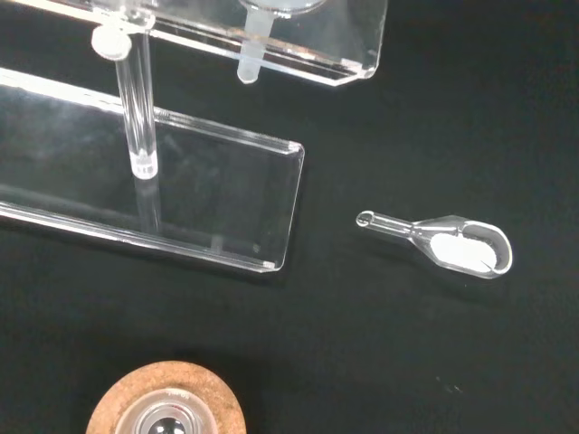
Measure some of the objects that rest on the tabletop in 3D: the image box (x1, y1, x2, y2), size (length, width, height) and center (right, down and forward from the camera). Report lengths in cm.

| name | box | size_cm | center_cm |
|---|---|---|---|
| glass weighing funnel | [356, 211, 513, 278] | [10.2, 3.2, 1.9] | [9.7, 1.5, 36.7] |

